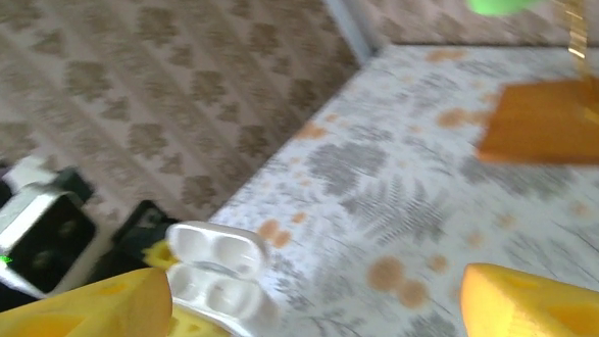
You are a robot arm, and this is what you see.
- the white charging case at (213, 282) lateral side relative to the gripper: Left
- gripper advance to level with the white charging case: 75 mm
